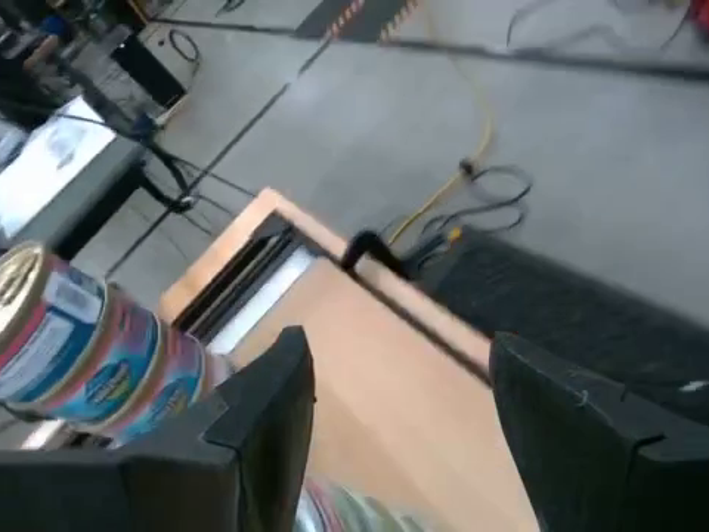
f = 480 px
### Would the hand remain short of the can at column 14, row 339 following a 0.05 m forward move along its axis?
yes

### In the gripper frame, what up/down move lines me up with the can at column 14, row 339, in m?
down 0.06 m

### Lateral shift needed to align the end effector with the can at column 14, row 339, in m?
left 0.18 m

